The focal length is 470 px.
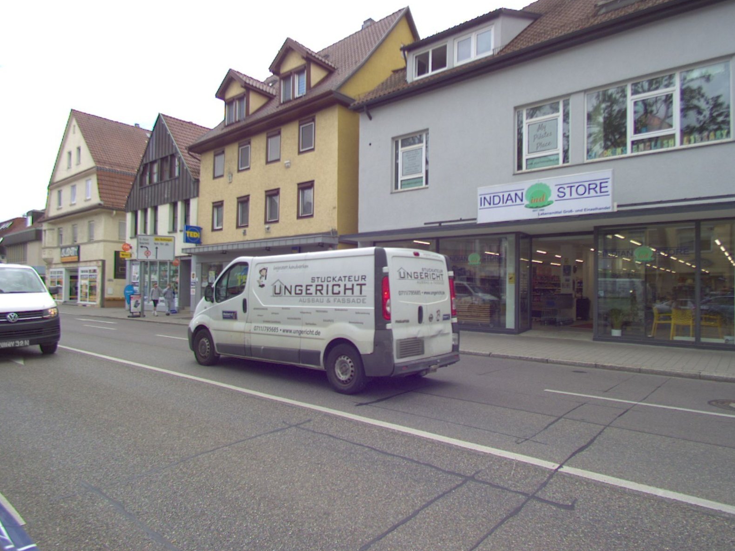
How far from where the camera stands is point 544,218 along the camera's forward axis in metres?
12.1

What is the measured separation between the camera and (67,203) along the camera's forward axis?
3790 cm

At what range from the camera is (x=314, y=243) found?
1823cm

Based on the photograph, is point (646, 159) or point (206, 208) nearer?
point (646, 159)

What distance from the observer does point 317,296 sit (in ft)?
21.4

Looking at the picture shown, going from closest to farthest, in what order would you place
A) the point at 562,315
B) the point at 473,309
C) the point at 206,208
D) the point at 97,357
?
1. the point at 473,309
2. the point at 97,357
3. the point at 562,315
4. the point at 206,208

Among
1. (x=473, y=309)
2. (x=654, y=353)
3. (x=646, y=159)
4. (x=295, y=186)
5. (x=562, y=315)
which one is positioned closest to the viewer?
(x=473, y=309)

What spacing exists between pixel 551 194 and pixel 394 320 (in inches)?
321

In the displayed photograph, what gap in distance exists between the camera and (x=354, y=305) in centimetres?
607

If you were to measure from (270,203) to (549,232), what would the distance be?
12.4 meters

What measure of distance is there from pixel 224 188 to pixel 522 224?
16.2 m

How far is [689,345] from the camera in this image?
36.3 feet

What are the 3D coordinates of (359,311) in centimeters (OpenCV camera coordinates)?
(-10, 45, 601)

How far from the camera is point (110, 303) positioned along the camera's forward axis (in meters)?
33.3

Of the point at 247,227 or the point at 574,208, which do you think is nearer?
the point at 574,208

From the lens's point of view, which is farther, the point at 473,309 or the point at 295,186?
the point at 295,186

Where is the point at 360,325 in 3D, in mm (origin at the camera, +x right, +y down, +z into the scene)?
(-96, 623, 6014)

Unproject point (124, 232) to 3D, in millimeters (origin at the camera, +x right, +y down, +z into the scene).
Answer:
(-18052, -3135, 34365)

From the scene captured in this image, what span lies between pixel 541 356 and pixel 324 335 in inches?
218

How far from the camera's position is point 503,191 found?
42.2 ft

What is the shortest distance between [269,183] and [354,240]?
255 inches

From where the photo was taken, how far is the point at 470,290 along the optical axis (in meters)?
5.58

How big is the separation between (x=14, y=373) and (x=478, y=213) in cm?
1199
